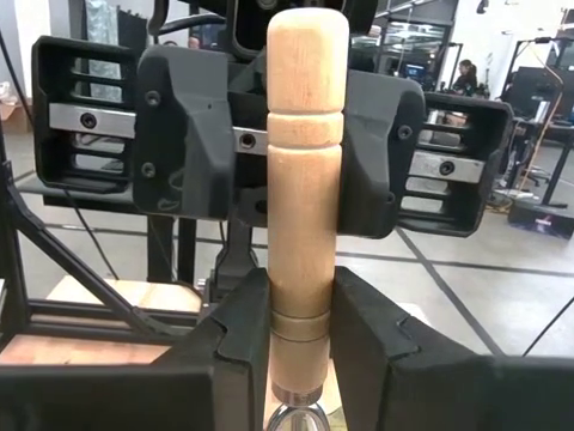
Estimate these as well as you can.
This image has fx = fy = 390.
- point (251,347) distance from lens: 0.063 m
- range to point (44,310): 0.653 m
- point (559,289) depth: 3.000 m
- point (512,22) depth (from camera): 5.661 m
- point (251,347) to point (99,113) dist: 0.123 m
